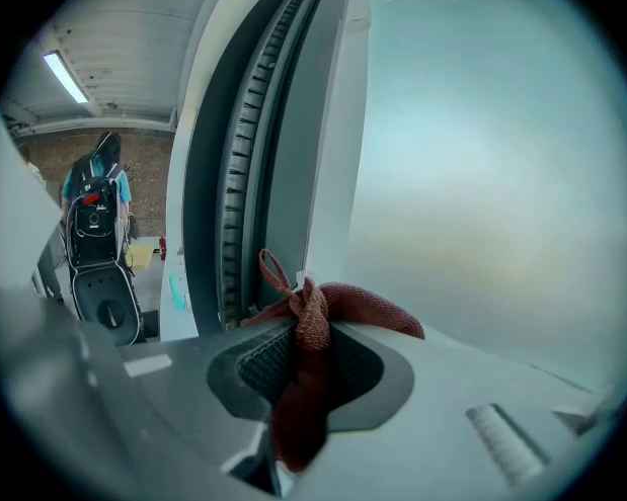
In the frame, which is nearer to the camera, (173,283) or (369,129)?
(369,129)

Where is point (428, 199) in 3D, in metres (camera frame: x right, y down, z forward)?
(0.077, -0.033, 0.084)

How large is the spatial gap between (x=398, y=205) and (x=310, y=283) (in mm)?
84

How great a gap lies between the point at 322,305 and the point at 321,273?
63mm

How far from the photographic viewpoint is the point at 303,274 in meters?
0.174

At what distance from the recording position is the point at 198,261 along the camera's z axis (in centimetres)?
13.3

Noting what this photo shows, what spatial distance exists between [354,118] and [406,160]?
6.8 centimetres

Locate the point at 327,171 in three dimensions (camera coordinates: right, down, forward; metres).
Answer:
(0.014, -0.077, 0.138)

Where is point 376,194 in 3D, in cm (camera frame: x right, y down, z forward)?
(4.9, -4.3, 11.0)

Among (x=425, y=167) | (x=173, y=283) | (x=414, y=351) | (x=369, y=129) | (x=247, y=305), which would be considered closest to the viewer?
(x=414, y=351)

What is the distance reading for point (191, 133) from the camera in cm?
9.4

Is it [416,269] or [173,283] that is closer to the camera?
[416,269]

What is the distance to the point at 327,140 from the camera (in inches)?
5.22

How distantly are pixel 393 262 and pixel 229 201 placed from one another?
0.135 meters

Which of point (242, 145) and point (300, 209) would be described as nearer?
point (242, 145)

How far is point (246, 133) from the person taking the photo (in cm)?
9.7

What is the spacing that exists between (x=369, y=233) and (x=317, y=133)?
0.370ft

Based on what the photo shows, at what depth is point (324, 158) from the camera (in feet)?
0.454

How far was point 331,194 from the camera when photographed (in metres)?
0.139

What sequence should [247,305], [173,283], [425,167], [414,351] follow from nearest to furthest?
[414,351]
[425,167]
[247,305]
[173,283]

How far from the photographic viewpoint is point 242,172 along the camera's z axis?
106mm

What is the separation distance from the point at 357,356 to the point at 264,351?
4.8 centimetres

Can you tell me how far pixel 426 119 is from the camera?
0.072 m
